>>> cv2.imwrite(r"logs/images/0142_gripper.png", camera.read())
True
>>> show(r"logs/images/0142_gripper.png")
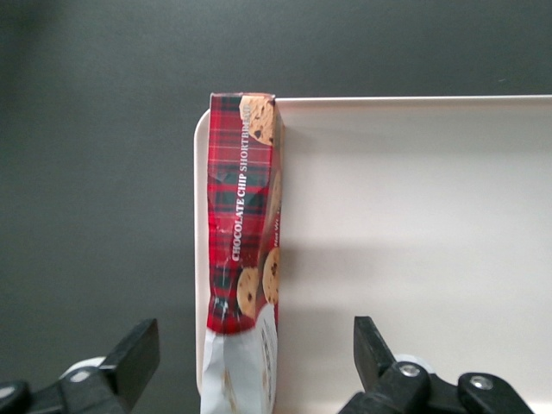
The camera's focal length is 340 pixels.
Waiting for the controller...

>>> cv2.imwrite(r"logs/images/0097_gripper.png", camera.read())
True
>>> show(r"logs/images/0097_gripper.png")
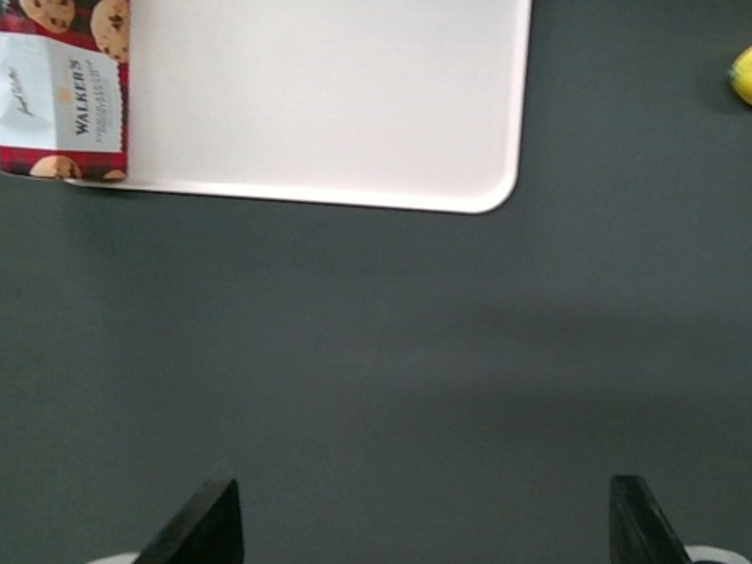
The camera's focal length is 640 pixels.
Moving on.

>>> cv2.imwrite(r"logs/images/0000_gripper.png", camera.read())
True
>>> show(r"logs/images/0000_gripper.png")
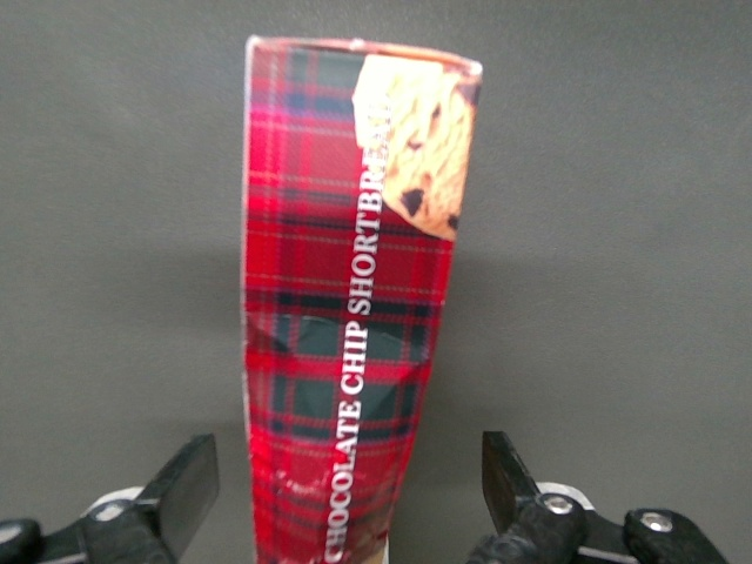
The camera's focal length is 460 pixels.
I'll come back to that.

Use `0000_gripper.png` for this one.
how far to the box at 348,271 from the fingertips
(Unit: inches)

3.6 inches

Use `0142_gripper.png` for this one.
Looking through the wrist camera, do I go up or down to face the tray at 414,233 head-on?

up

